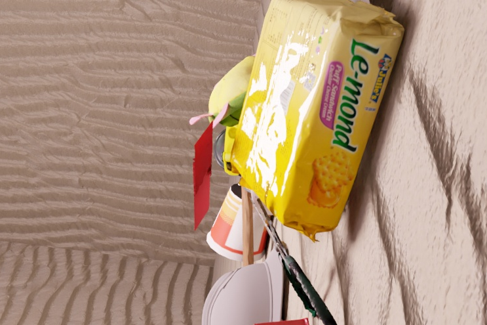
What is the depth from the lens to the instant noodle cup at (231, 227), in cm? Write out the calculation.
Edges: (240, 186), (210, 248)
Real size parallel to the image plane ≈ 14.1 cm
Size in the image = sqrt((240 - 210)^2 + (248 - 186)^2) = 69 px
Focal length ≈ 600 px
Depth = focal length * real size / size in the image = 600 * 14.1 / 69 = 122.6 cm
